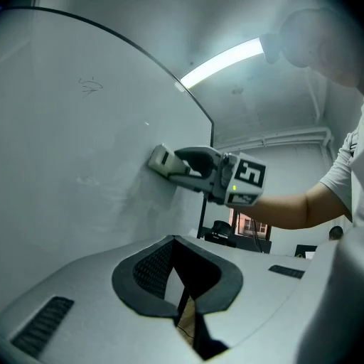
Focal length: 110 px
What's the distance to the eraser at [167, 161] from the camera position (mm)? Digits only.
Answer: 224
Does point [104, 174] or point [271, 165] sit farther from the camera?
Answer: point [271, 165]
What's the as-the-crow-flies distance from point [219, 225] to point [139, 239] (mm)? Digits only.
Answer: 1355
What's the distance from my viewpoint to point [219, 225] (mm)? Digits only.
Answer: 1344
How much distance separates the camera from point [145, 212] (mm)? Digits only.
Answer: 228
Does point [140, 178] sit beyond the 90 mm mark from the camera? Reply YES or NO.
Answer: YES
